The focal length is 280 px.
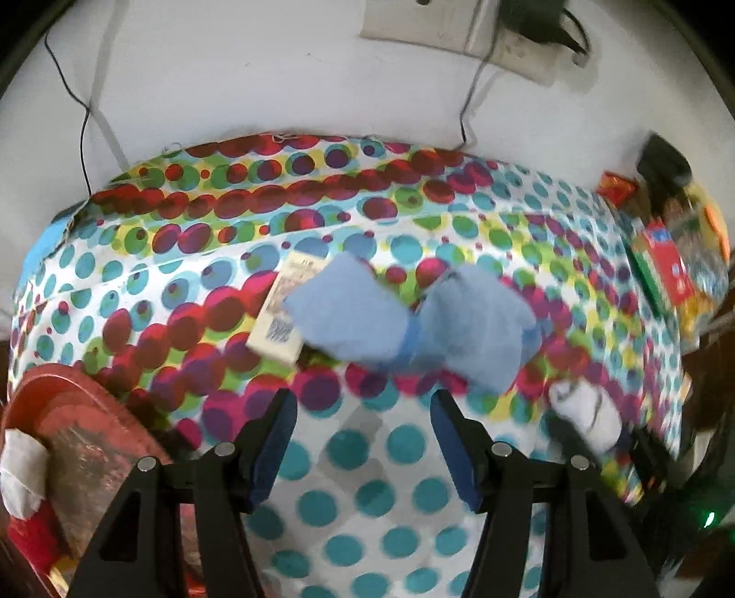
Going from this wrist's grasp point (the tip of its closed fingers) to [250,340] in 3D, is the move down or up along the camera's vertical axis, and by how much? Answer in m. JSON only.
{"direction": "up", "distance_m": 0.023}

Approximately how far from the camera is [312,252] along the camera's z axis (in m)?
0.189

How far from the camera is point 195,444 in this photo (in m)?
0.138

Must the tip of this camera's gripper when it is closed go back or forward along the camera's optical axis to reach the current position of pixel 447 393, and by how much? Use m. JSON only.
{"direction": "back", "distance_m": 0.021}

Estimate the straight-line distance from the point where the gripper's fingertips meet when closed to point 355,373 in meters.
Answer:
0.034

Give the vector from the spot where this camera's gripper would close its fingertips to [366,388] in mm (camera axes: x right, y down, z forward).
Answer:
(2, 7, 32)

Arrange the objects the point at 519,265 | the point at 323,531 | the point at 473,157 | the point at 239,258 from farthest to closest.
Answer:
the point at 473,157, the point at 519,265, the point at 239,258, the point at 323,531

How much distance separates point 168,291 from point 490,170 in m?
0.314

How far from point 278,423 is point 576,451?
0.179m

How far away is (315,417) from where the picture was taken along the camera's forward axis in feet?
0.503

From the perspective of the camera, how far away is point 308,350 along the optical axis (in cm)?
16.6

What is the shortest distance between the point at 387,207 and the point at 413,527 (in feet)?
0.746

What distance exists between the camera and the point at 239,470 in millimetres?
68

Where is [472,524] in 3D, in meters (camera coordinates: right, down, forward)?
(0.070, 0.133, 0.135)

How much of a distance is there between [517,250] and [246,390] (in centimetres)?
23.2

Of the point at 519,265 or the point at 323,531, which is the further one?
the point at 519,265

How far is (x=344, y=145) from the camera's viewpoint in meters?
0.217

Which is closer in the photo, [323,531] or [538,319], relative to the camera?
[323,531]

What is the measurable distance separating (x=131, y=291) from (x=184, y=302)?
0.058 metres

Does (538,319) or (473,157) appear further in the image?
(473,157)

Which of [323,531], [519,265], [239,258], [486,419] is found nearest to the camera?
[323,531]

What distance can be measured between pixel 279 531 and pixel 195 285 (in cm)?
16.9

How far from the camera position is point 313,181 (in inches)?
8.41

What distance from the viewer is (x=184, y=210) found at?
0.632 ft

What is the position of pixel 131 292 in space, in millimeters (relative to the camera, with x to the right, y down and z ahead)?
(-181, -19, 164)

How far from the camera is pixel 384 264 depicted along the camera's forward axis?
19.2 cm

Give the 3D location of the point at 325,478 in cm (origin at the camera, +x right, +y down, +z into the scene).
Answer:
(-2.2, 9.2, 14.1)
